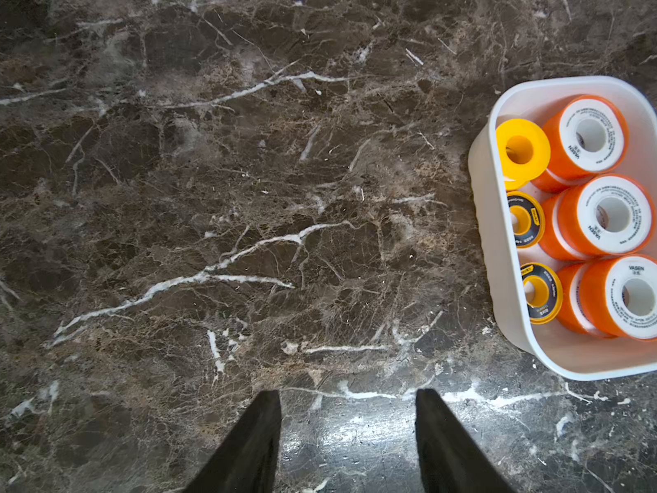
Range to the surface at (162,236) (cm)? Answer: About 29.1 cm.
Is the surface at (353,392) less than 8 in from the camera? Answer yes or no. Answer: No.
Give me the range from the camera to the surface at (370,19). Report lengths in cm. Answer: 32.0 cm.
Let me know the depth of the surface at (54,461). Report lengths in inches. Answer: Around 10.5 in.
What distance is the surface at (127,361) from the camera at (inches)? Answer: 10.9 in or so.
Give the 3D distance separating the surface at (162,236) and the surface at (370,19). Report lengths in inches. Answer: It comes to 12.7 in.
